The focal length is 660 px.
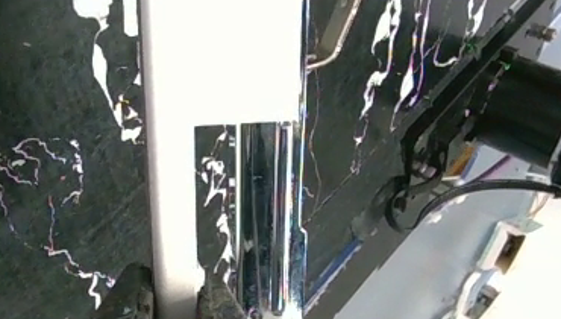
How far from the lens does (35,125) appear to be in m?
0.162

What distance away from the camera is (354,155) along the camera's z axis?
1.136 ft

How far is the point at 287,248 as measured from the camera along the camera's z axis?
13.4cm

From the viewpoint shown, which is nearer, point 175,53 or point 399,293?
point 175,53

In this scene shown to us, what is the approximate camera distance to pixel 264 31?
11.2cm

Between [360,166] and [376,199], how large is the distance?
0.054 meters

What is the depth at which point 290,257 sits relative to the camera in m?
0.135

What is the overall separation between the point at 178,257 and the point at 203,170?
0.136 metres

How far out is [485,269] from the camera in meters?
0.806

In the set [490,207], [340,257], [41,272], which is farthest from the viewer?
[490,207]

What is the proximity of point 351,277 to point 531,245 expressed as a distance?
48.2 centimetres

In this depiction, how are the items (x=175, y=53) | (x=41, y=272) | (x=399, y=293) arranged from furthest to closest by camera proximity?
1. (x=399, y=293)
2. (x=41, y=272)
3. (x=175, y=53)

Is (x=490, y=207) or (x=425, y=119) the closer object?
(x=425, y=119)

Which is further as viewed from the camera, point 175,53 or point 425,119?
point 425,119

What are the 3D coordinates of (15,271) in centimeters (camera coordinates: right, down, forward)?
(-7.5, 3.1, 17.6)

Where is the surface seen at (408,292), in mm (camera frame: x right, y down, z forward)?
(109, 116, 583)

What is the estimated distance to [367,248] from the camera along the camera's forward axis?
429mm

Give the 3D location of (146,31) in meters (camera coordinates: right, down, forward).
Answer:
(-0.022, -0.021, 0.108)

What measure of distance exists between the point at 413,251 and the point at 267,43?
0.443 metres

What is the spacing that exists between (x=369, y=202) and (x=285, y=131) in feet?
0.940

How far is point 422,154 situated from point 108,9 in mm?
287

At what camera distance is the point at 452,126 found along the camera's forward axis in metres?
0.442

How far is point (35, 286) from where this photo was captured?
18.6 cm
